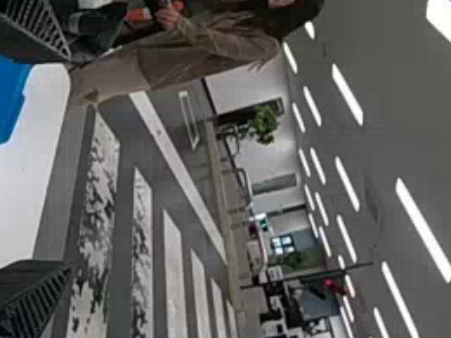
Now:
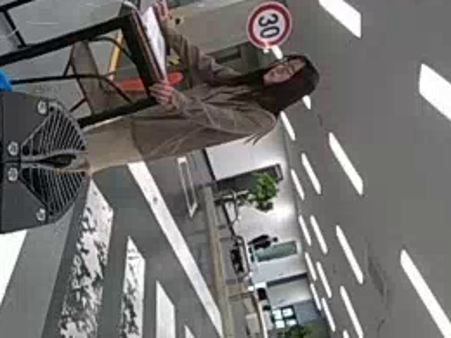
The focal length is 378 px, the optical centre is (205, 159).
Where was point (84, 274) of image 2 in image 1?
[96, 200]
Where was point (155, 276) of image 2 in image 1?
[161, 204]
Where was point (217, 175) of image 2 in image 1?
[218, 110]
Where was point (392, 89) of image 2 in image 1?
[399, 15]
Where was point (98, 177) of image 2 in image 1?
[103, 109]
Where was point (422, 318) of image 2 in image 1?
[412, 240]
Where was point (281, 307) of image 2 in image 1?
[280, 236]
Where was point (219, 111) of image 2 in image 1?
[224, 37]
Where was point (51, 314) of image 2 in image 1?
[70, 234]
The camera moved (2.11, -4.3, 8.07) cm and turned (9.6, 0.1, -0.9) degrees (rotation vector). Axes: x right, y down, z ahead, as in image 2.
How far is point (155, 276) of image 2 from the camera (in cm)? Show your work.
In image 1: (161, 204)
Lens distortion: small
Corrected for the turn = (161, 204) rotated by (-9.6, -0.1, 0.9) degrees = (158, 269)
Disparity in y = 269 − 276 = -7 px, too small to triangulate
Depth ≈ 365.6 cm
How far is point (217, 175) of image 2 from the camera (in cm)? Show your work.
In image 1: (218, 110)
Lens distortion: small
Corrected for the turn = (218, 110) rotated by (-9.6, -0.1, 0.9) degrees = (218, 174)
Disparity in x = 218 − 217 = 1 px, too small to triangulate
Depth ≈ 1024.7 cm
